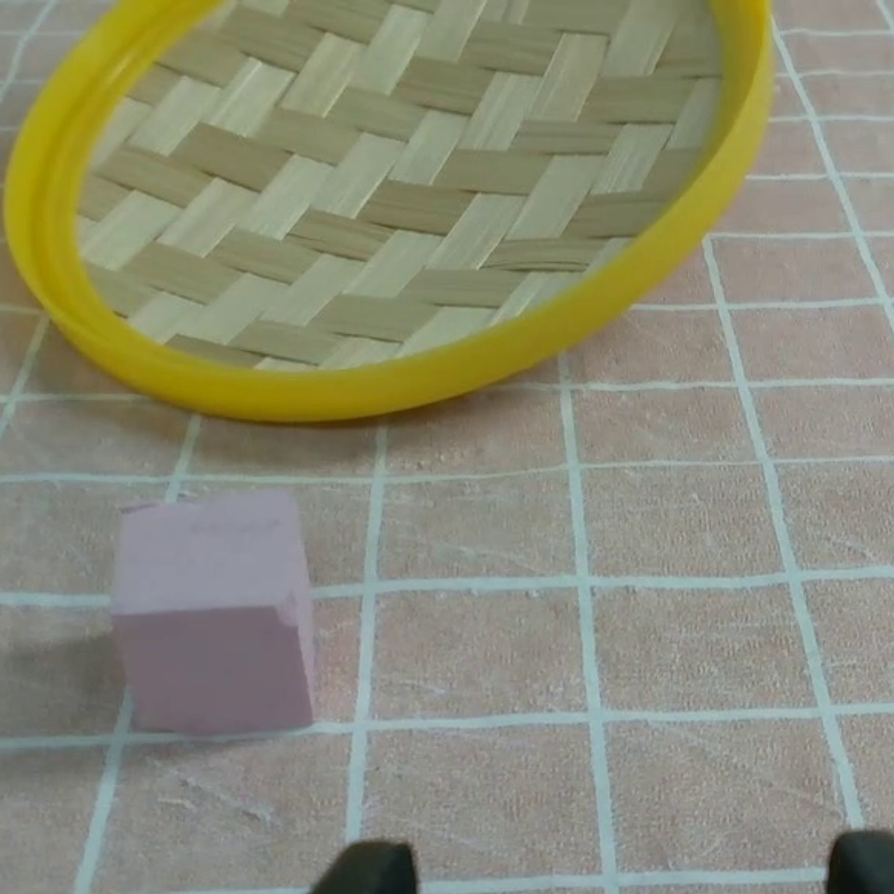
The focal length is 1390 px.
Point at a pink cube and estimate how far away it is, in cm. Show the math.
Position in the image: (214, 590)
Edges: (201, 500), (223, 734)
Span in pixels = √((223 - 201)² + (734 - 500)²) = 235 px
Actual span ≈ 4.7 cm
Distance = focal length × actual span / span in pixels = 1390 × 4.7 / 235 = 27.8 cm
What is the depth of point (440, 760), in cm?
27.9
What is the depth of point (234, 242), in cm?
40.7
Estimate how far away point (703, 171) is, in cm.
36.0
